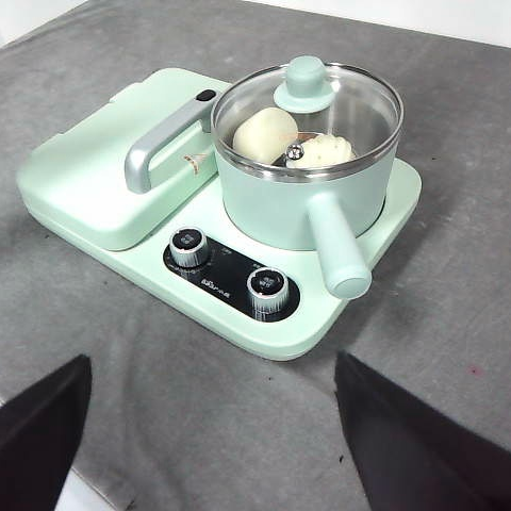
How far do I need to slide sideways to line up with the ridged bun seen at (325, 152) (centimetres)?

Probably 9.1 cm right.

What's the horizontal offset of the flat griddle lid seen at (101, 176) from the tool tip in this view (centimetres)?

Something like 10.6 cm left.

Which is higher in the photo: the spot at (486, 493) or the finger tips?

In the photo, the finger tips appear higher than the spot at (486, 493).

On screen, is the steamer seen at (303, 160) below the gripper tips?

No.

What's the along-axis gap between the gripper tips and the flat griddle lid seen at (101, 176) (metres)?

About 0.358 m, forward only.

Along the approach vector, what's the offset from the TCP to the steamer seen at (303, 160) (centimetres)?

About 27.8 cm.

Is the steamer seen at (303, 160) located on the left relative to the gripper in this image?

no

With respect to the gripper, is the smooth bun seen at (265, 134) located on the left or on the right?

It's right for the smooth bun seen at (265, 134).

